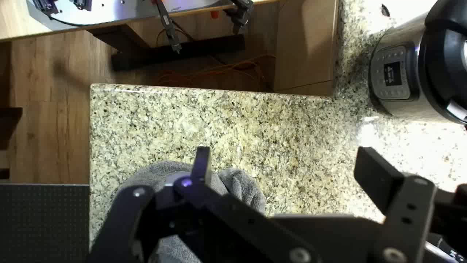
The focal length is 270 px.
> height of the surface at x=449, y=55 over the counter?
0.229 meters
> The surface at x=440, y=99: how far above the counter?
0.194 meters
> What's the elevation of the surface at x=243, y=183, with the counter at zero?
0.033 meters
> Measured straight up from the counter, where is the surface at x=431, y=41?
0.205 meters
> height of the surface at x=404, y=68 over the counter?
0.146 meters
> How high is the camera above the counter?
0.623 meters
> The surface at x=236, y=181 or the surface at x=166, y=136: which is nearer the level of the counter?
the surface at x=166, y=136
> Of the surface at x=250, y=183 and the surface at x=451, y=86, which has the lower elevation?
the surface at x=250, y=183
